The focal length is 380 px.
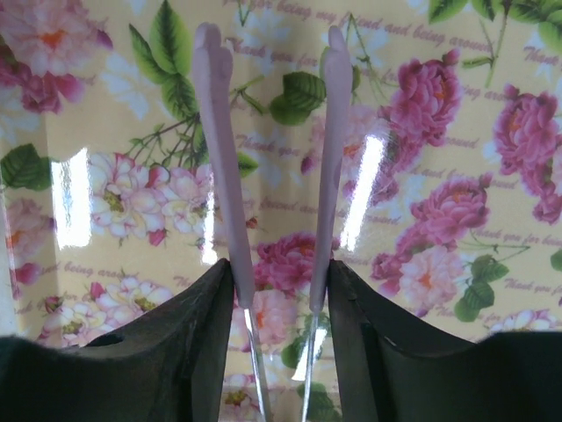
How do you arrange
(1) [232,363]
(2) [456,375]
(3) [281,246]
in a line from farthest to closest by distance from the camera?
(1) [232,363]
(3) [281,246]
(2) [456,375]

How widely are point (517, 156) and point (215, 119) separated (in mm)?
128

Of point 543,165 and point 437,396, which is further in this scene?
point 543,165

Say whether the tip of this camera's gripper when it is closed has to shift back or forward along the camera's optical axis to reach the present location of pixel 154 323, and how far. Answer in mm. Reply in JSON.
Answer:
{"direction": "back", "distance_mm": 63}

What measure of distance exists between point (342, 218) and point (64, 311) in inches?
5.41

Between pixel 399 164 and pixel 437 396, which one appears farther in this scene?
pixel 399 164

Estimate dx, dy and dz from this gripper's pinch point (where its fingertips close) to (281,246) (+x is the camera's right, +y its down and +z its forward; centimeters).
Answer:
(-0.1, -0.6, 2.1)

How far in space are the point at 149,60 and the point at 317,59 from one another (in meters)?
0.063

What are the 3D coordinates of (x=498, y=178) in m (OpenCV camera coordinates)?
(0.095, -0.014, 0.162)

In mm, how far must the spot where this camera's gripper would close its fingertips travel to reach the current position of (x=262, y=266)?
26

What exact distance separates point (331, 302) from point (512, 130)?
0.342 feet

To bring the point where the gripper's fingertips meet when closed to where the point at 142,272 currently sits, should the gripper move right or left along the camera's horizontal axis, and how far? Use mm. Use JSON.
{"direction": "left", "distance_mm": 64}

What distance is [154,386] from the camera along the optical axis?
62 millimetres

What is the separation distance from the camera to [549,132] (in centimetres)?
15.6

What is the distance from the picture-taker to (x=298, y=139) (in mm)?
154

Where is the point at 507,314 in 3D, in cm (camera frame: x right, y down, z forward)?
(11.4, 5.2, 18.5)

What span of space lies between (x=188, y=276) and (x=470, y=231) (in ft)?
0.427

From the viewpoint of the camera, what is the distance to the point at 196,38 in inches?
5.49

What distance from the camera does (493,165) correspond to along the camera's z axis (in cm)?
16.0

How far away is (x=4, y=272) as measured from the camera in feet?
0.570

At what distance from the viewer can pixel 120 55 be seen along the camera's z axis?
143mm

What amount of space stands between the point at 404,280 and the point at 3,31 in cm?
18.7

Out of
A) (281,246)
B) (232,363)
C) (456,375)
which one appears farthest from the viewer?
(232,363)

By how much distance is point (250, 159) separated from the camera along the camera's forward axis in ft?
0.513

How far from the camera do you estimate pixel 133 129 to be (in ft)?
0.498

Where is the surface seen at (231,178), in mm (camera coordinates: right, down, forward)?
(-20, -13, 153)

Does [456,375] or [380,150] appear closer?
[456,375]
